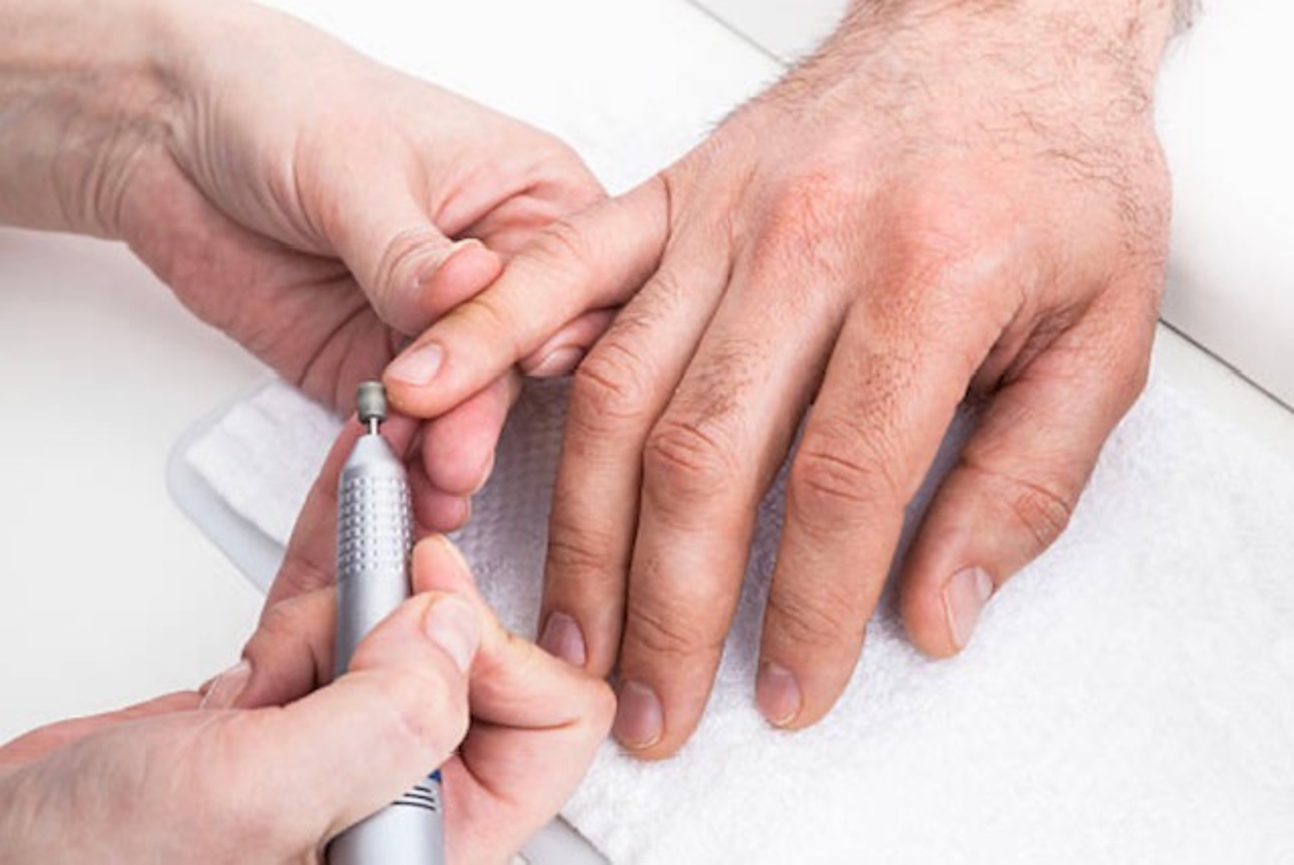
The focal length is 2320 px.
[INFO] distance from camera to the textured grip on drill: 46.8 cm
[INFO] the surface at <773, 283> depth (from camera): 54.1 cm
[INFO] camera-to-surface at <21, 11> distance: 64.0 cm
